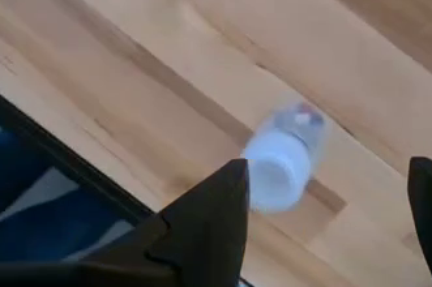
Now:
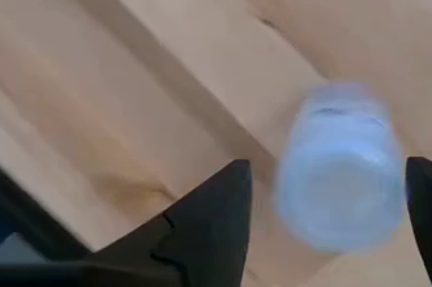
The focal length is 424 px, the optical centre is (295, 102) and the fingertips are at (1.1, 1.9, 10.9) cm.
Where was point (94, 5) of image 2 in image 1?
[150, 68]
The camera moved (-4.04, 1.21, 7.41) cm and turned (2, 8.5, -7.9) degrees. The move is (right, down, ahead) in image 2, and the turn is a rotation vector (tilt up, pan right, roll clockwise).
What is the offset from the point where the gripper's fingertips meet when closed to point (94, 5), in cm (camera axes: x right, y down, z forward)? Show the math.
Same point in image 1: (150, 68)
Lens distortion: small
Without the rotation = (150, 68) rotated by (-2, -8.5, 7.9) degrees = (82, 56)
Parallax in y = 56 - 5 = 51 px
Pixels from centre = 56 - 102 = -46 px
Depth = (focal length * move down - pixels from centre * move ahead) / parallax = (424 * 1.21 - (-46) * 7.41) / 51 = (513.04 - (-340.86)) / 51 = 853.9 / 51 = 16.7 cm
Right of the camera = (x - centre x) * depth / focal length = (94 - 295) * 16.7 / 424 = -7.9 cm
Down from the camera = (y - centre y) * depth / focal length = (5 - 102) * 16.7 / 424 = -3.8 cm
Offset = (right, down, depth) - fingertips = (-7.9, -3.8, 16.7) - (1.1, 1.9, 10.9) = (-9.0, -5.7, 5.8) cm
Would closing now pinch that exact spot? no
